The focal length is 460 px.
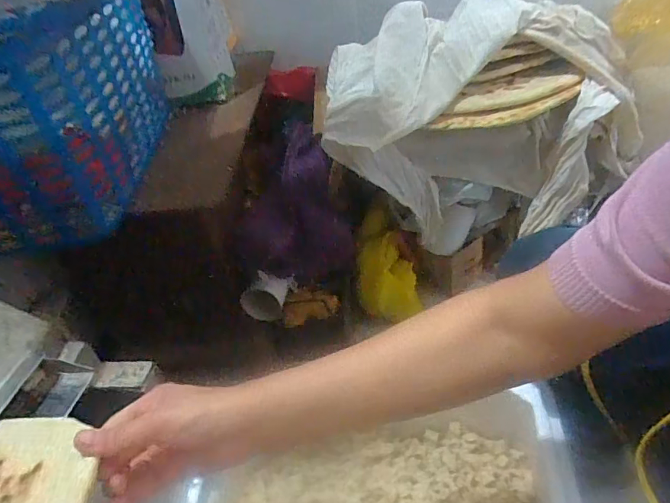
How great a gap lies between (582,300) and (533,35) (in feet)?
2.025

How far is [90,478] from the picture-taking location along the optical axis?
32.7 centimetres

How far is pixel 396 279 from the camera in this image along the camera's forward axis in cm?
106.7

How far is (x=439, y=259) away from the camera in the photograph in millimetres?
1057

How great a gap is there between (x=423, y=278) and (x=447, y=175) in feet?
1.099

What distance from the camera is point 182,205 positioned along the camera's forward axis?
751 millimetres

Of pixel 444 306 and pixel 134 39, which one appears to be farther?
pixel 134 39

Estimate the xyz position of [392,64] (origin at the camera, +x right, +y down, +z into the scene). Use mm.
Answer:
(99, -316, 755)

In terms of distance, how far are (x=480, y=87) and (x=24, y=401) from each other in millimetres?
753

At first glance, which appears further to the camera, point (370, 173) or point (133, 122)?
point (370, 173)

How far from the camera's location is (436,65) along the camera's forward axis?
0.740 m

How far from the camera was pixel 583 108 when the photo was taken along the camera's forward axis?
28.82 inches

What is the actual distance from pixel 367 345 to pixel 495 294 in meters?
0.113

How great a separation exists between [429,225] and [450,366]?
54.8 centimetres

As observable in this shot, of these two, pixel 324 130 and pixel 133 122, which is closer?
pixel 133 122

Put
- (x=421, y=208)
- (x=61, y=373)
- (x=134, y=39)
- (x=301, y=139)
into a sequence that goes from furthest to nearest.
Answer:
(x=301, y=139), (x=421, y=208), (x=134, y=39), (x=61, y=373)

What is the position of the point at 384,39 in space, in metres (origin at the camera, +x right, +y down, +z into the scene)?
(0.090, -0.374, 0.787)

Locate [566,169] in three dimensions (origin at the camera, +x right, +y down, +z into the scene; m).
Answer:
(0.415, -0.145, 0.781)

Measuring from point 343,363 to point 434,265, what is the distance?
28.88 inches

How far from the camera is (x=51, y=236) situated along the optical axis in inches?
22.09

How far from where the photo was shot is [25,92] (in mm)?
445

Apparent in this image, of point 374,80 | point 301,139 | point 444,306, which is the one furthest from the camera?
point 301,139

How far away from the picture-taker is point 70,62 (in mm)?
489
